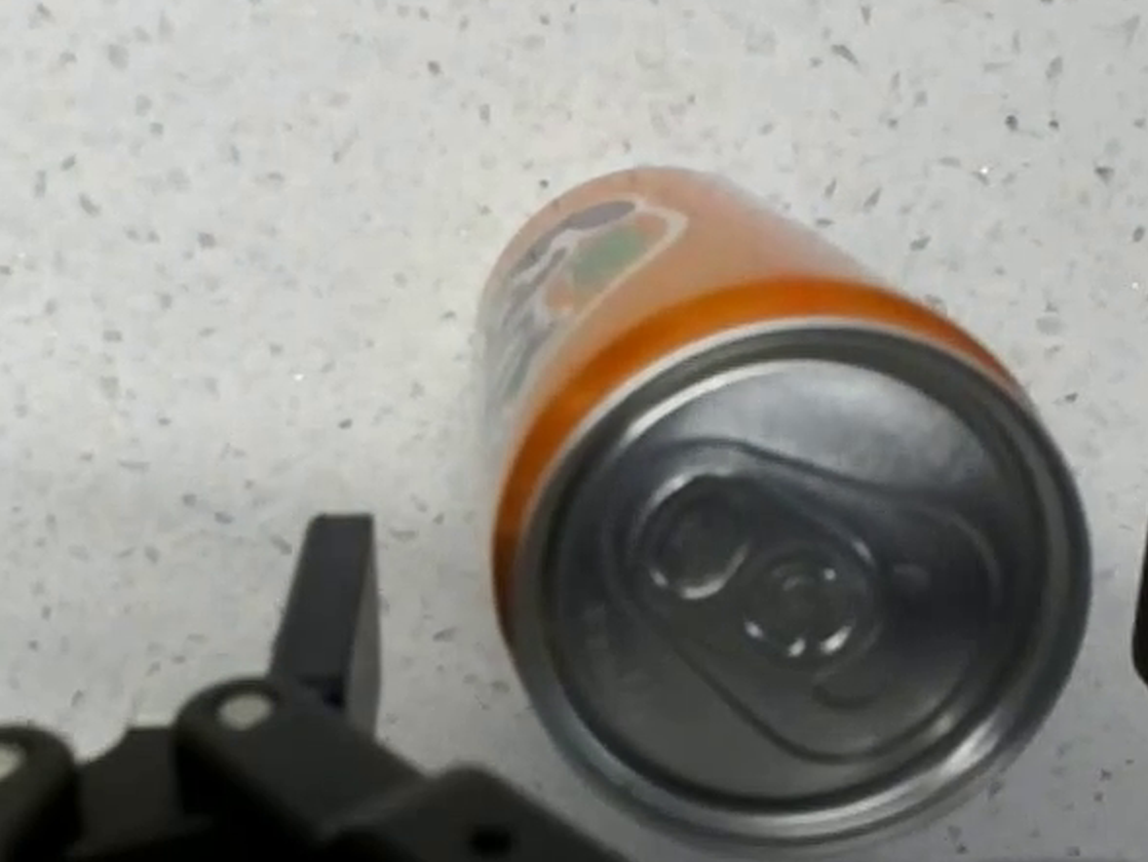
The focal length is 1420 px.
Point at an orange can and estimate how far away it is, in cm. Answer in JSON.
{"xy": [786, 533], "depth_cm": 13.0}
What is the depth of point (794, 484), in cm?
12.9
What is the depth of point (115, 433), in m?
0.233
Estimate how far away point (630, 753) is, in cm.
13.6
